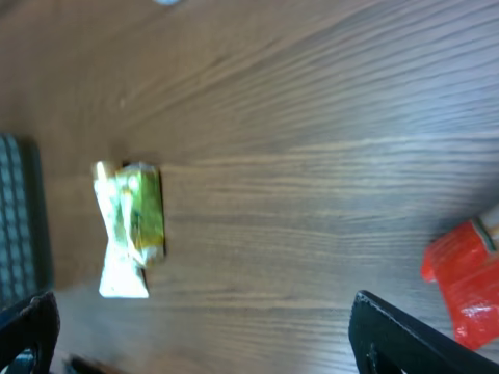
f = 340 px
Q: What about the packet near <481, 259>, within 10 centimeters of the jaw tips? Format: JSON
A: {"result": false}
